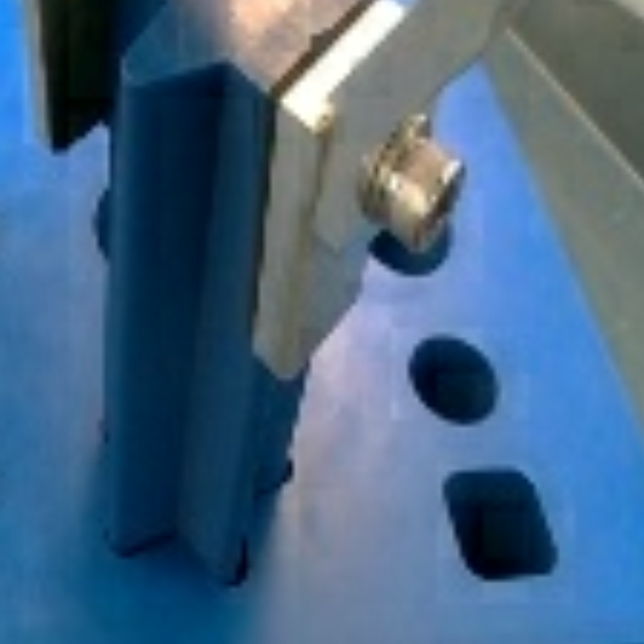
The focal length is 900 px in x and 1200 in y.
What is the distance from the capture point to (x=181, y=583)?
0.191m

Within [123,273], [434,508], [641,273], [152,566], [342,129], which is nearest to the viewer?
[342,129]

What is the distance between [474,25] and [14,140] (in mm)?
189

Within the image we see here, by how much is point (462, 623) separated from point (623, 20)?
0.811ft

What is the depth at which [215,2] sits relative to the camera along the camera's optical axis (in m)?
0.134

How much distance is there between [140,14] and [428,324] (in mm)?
125

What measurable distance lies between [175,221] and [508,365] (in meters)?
0.128

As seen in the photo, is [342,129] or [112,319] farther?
[112,319]

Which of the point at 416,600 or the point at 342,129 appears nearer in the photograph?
the point at 342,129

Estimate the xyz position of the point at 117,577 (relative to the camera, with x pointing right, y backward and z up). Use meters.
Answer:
(-0.044, -0.189, -0.042)

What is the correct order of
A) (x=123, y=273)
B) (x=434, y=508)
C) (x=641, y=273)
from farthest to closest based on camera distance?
(x=641, y=273) > (x=434, y=508) > (x=123, y=273)

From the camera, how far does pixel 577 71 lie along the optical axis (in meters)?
0.402

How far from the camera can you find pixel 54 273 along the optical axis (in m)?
0.232

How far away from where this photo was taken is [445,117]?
0.297 metres

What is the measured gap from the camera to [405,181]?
11.5 centimetres

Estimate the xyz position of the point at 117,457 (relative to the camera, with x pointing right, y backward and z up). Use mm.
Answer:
(-40, -170, -20)

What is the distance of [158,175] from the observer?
13.2 cm

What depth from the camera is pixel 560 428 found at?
0.235 metres

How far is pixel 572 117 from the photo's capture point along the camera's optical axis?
1.303 feet

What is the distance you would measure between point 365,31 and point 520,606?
0.380 ft

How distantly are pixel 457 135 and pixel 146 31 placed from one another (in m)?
0.177

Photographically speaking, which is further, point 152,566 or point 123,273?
point 152,566

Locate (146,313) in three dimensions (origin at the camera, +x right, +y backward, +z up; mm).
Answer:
(-29, -148, 1)
